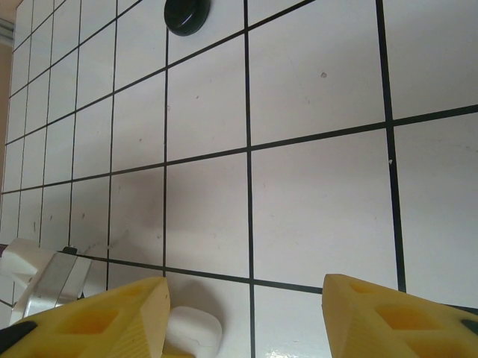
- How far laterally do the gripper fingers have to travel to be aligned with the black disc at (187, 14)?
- Left by 4.9 cm.
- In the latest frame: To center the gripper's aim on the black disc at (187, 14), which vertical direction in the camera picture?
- Up.
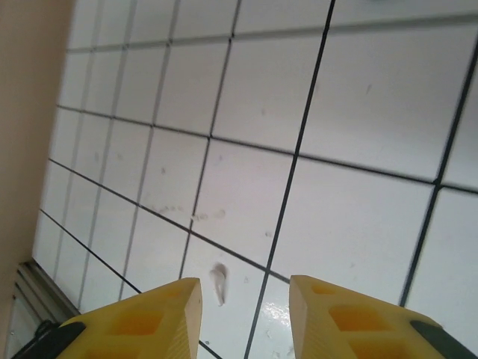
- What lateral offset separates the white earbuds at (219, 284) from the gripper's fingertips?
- Left by 2.1 cm.
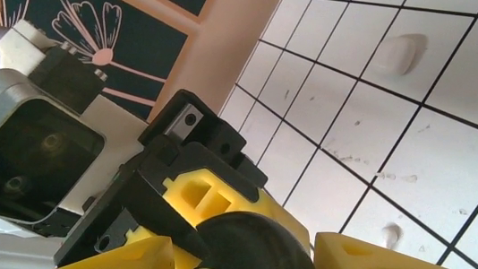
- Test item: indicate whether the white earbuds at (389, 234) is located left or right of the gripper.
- Right.
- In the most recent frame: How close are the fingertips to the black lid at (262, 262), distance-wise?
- Around 1.4 cm.
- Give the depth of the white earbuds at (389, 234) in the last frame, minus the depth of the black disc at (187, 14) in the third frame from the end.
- 8.0 cm.
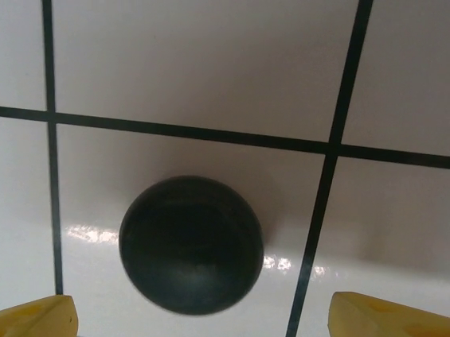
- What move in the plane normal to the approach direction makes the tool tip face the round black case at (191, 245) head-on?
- Left by 0.3 cm, then up by 1.2 cm.
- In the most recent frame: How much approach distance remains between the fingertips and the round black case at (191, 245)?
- Around 1.6 cm.
